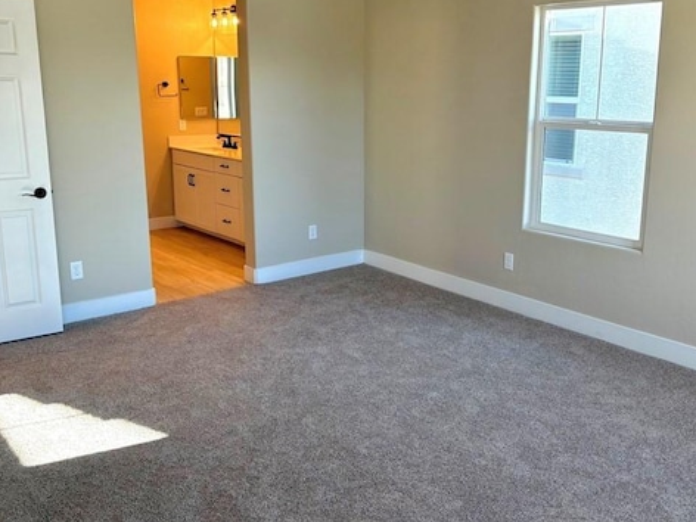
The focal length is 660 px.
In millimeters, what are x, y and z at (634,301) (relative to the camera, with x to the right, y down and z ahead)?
(1714, 243, 3858)

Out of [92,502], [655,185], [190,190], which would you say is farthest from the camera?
[190,190]

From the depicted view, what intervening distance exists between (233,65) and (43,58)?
303 cm

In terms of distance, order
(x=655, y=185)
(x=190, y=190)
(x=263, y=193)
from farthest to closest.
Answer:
(x=190, y=190), (x=263, y=193), (x=655, y=185)

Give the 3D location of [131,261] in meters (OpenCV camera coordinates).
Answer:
(-1.48, 0.00, 4.68)

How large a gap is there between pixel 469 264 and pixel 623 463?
2.29 m

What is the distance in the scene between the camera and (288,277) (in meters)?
5.41

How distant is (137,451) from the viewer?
2.94 meters

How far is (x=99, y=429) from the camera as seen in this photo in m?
3.12

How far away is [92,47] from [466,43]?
2.46 meters

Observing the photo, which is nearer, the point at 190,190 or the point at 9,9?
the point at 9,9

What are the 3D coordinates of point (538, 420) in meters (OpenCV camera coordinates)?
(0.91, 0.76, 3.12)

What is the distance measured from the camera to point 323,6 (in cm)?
513

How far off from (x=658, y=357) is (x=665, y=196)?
94 cm

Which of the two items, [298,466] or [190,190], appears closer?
[298,466]

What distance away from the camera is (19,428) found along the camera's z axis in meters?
3.15

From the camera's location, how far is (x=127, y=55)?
172 inches

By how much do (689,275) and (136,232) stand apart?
353cm

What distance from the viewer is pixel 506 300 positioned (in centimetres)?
463

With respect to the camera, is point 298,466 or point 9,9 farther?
point 9,9

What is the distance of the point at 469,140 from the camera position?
4.66m

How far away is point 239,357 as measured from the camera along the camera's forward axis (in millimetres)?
3905

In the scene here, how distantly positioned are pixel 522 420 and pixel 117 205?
2971 mm
